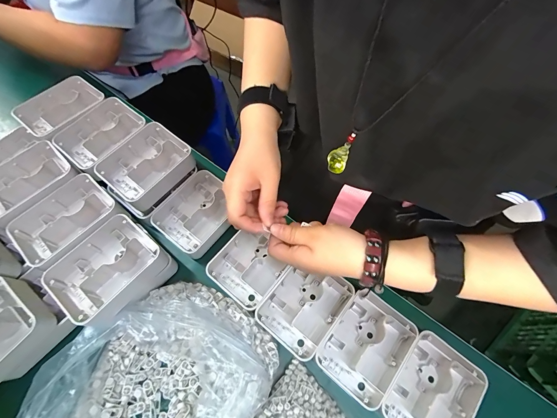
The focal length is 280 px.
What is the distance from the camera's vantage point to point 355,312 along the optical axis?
43.1 cm

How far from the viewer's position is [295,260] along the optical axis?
28.4cm

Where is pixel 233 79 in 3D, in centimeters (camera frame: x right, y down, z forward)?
(-15.3, -44.1, 95.8)

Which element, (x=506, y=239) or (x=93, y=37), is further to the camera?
(x=93, y=37)

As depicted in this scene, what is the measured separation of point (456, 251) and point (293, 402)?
0.27 meters

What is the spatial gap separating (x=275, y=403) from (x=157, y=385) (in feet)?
0.52

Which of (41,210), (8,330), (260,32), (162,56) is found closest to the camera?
(260,32)

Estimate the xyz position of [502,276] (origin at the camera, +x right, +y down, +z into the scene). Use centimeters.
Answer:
(18.4, 5.5, 23.1)

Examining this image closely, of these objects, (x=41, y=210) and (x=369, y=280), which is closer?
(x=369, y=280)

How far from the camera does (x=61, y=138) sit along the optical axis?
45.5cm

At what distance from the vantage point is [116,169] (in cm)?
45.8

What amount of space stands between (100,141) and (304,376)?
1.580ft

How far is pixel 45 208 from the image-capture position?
41.2 cm

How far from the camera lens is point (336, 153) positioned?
0.25 meters

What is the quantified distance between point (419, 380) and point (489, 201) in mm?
323

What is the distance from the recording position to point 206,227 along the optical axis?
1.597 feet

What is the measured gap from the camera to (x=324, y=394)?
368 millimetres

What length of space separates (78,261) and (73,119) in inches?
9.46

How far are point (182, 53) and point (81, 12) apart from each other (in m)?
0.28

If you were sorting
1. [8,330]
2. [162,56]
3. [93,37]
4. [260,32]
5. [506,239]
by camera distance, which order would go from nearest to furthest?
[506,239] < [260,32] < [8,330] < [93,37] < [162,56]

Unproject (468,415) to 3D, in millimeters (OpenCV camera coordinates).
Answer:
(237, 258, 351)

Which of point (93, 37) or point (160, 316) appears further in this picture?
point (93, 37)

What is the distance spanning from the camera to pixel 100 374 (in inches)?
14.44
